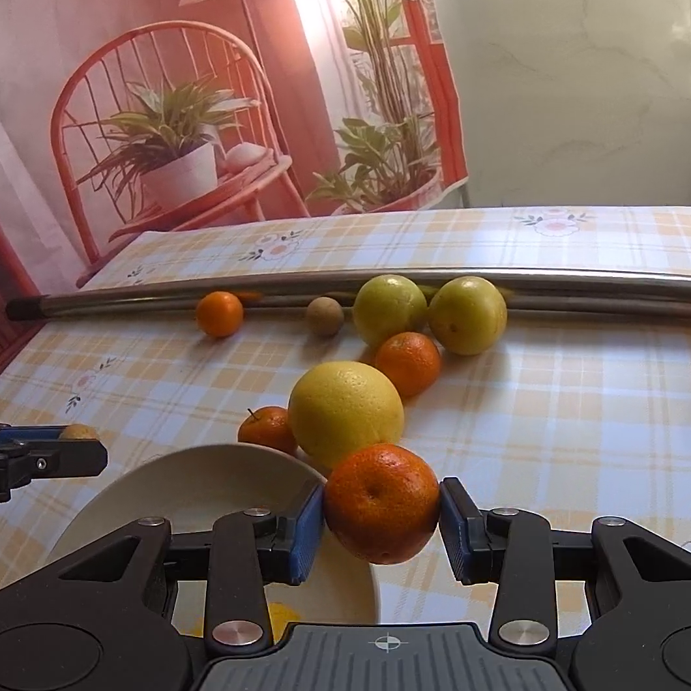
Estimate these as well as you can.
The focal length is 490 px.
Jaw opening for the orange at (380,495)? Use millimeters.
31 mm.
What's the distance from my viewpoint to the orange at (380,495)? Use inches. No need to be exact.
5 in.
